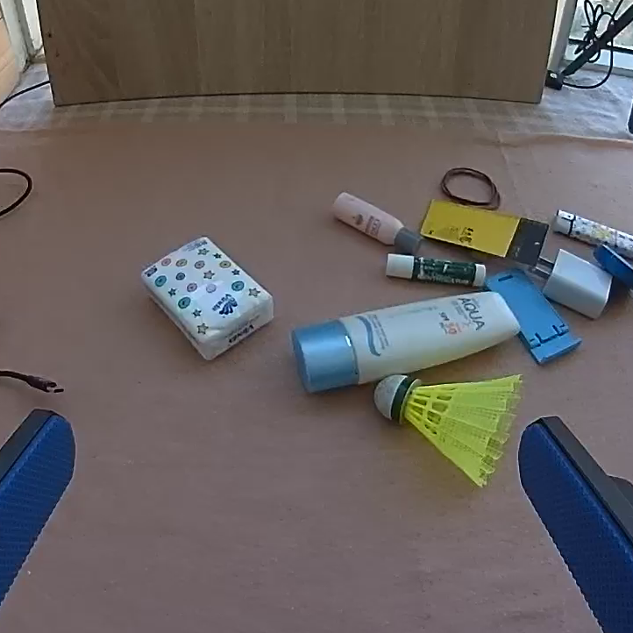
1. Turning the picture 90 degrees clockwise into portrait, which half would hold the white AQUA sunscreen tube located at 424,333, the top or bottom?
Bottom.
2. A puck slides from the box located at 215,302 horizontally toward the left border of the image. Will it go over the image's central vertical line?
No.
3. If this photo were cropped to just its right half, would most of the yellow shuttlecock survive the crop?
Yes.
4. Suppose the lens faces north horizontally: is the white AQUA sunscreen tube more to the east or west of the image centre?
East.
